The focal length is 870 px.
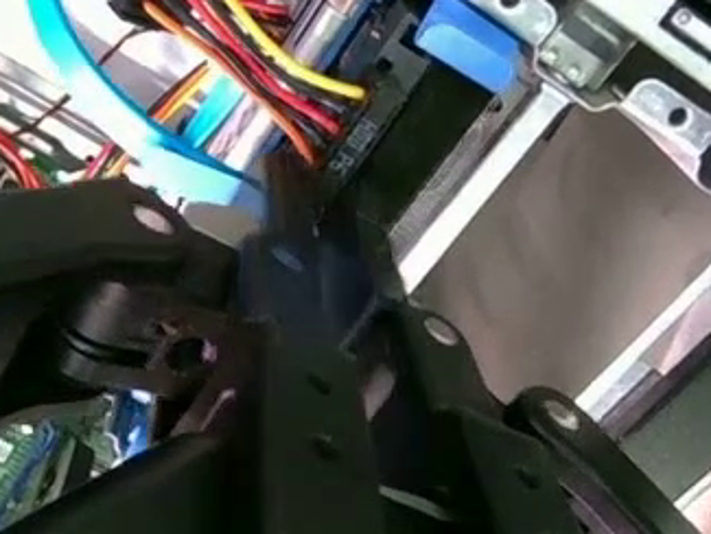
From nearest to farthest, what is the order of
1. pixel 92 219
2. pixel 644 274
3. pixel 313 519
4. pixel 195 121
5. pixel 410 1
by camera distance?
pixel 313 519 < pixel 92 219 < pixel 410 1 < pixel 644 274 < pixel 195 121

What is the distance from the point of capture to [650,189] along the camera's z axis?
0.707 feet

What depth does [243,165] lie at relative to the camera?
0.17 metres

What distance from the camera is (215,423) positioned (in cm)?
9.4

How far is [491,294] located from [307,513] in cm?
20.9

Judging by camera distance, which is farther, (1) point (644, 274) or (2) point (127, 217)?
(1) point (644, 274)

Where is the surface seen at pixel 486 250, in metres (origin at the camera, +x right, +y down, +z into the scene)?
(0.043, -0.006, 0.299)

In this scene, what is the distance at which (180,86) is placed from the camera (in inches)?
9.58

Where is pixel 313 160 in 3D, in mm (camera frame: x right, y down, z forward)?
(-8, -19, 157)

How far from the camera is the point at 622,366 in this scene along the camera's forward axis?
0.17m

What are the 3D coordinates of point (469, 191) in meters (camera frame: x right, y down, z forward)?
(0.020, -0.014, 0.162)

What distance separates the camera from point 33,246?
0.09 meters

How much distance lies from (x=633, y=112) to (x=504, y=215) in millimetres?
147

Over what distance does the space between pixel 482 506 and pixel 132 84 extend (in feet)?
0.82

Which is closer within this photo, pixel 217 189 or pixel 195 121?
pixel 217 189

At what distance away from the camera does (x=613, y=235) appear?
22.6cm

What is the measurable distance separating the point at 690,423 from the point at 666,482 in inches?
0.55

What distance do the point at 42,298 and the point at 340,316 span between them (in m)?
0.05

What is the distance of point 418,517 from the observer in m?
0.09

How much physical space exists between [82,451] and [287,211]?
0.740 feet

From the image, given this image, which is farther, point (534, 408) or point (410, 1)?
point (410, 1)

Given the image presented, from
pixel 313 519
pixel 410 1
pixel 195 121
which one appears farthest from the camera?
pixel 195 121

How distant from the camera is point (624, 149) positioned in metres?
0.24
